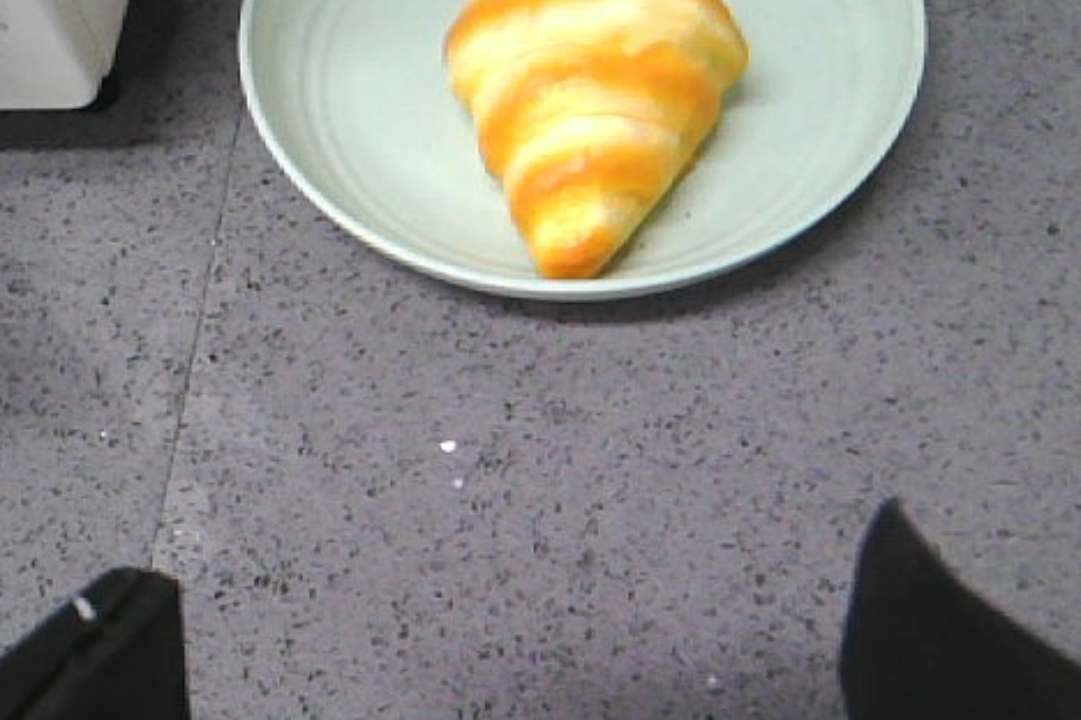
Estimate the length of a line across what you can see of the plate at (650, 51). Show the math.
Real size ≈ 19.2 cm
Opposite edges: (241, 51), (925, 51)
Apparent size = 925 - 241 = 684 px
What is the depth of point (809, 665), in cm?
26.1
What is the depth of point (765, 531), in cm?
27.7
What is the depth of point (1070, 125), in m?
0.332
